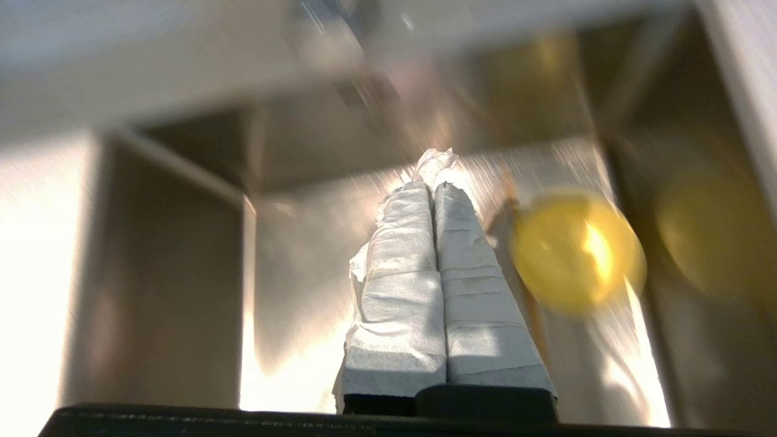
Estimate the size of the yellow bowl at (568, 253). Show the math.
True size ≈ 11.9 cm
Endpoints: (519, 274), (631, 227)
Apparent size = √((631 − 519)² + (274 − 227)²) = 121 px
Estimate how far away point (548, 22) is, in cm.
29.4
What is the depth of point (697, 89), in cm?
29.1
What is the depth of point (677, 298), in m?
0.355
